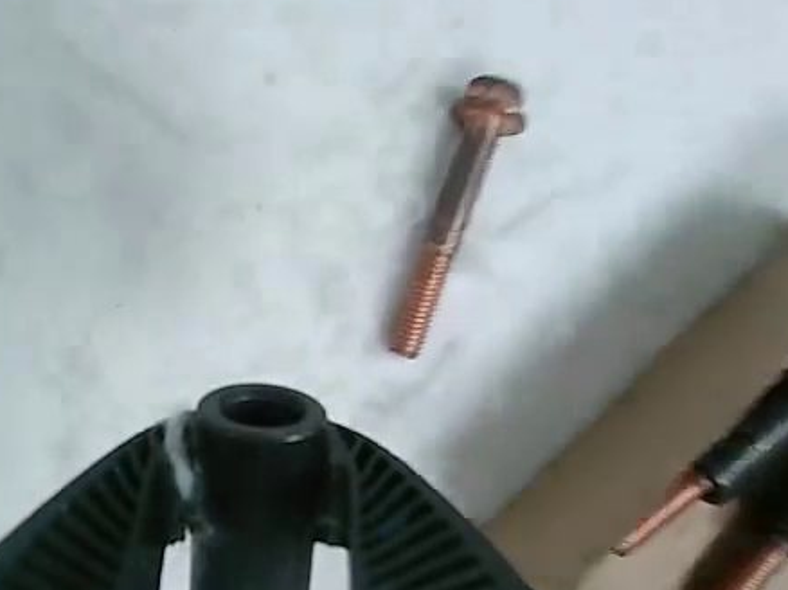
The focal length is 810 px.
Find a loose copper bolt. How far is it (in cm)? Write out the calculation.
Position in the image: (452, 216)
Edge pixels: (385, 339), (505, 79)
Apparent size = √((505 - 385)² + (339 - 79)²) = 286 px
True size ≈ 6.9 cm
Depth = focal length · true size / apparent size = 810 · 6.9 / 286 = 19.5 cm
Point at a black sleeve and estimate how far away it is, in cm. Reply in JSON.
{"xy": [259, 515], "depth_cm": 11.7}
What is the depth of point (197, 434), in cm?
12.0
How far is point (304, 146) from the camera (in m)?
0.20
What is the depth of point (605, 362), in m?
0.21
